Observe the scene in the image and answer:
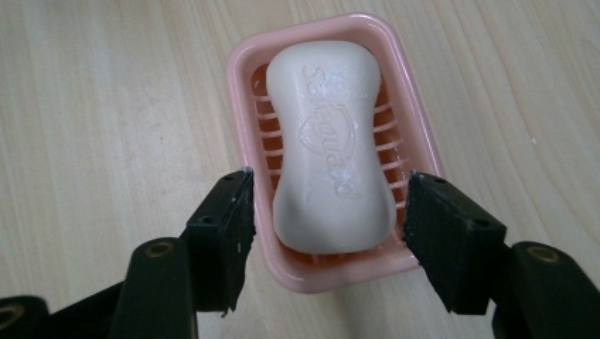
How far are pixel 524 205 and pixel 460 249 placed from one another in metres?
0.125

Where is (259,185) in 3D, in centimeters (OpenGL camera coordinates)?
(-1.7, -0.7, -13.5)

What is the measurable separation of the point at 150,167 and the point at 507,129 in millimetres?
199

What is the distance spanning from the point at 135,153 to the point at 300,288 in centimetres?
11.8

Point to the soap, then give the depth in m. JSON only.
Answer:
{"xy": [329, 140], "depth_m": 0.119}

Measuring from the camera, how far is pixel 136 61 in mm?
182

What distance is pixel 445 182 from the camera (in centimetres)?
8.9

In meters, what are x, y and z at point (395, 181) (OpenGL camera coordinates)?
(0.047, -0.006, -0.150)

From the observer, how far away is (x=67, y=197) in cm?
16.8

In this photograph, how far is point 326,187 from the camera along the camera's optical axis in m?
0.116

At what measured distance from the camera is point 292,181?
0.399ft

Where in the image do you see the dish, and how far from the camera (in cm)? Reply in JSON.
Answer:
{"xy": [416, 119], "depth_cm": 14.0}

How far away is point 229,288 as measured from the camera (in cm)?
7.2

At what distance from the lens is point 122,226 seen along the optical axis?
165mm

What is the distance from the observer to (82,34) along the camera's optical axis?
186mm

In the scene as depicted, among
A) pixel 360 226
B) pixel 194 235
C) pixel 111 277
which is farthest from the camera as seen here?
pixel 111 277

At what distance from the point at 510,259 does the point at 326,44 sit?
0.103 m

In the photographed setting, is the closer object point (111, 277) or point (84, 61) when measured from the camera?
point (111, 277)

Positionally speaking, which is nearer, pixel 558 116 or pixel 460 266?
pixel 460 266
